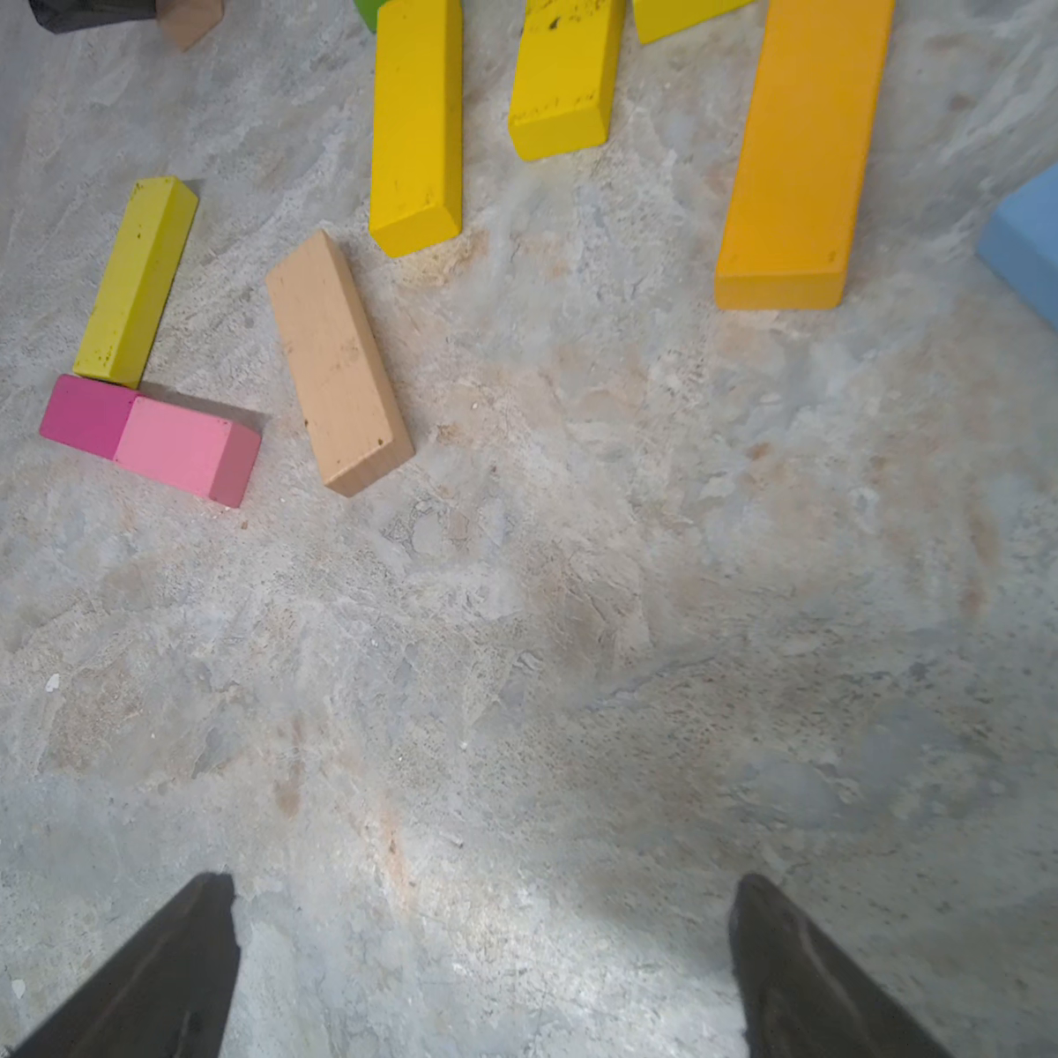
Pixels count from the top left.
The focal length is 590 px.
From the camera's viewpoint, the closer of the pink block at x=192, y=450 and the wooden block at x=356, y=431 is the wooden block.
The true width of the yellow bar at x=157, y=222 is 31 mm.
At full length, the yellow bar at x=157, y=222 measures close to 91 mm.
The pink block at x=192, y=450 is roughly 28 mm across.
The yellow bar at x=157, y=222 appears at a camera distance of 264 mm.
